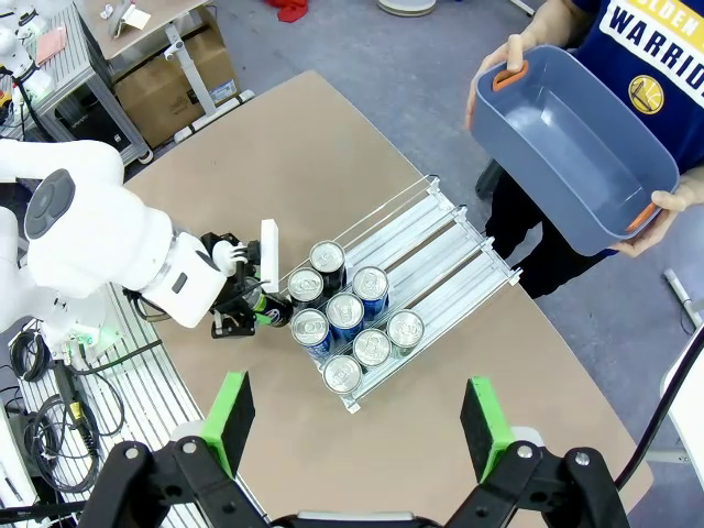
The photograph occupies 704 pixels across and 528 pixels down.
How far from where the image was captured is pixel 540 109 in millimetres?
557

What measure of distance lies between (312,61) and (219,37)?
572mm

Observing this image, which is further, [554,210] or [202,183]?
[202,183]

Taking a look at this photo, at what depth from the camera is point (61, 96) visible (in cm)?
119.9

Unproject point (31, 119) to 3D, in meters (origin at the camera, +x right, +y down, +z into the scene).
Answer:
(-1.386, -0.667, 1.206)

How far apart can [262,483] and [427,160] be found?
62.63 inches

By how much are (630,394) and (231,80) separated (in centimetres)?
249.3

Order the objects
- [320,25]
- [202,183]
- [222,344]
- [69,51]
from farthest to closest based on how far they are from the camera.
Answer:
[320,25] → [69,51] → [202,183] → [222,344]

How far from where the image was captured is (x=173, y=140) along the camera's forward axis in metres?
1.931

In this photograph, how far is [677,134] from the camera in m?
0.425

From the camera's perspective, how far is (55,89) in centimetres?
117.1

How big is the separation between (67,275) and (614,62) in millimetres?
784

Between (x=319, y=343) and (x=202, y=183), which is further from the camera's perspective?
(x=202, y=183)

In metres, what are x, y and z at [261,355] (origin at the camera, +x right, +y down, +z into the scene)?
(-0.156, 0.142, 0.661)

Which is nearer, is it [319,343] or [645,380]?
[319,343]

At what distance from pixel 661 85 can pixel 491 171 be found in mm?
1188

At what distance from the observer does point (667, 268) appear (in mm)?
1593

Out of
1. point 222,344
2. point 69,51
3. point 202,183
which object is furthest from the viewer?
point 69,51

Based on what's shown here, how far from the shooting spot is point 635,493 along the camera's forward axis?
1.745 feet

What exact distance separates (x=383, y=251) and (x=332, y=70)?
5.518 ft

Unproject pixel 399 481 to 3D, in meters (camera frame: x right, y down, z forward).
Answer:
(0.079, 0.339, 0.581)

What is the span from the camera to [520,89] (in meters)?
0.534

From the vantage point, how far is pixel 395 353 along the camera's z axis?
633mm
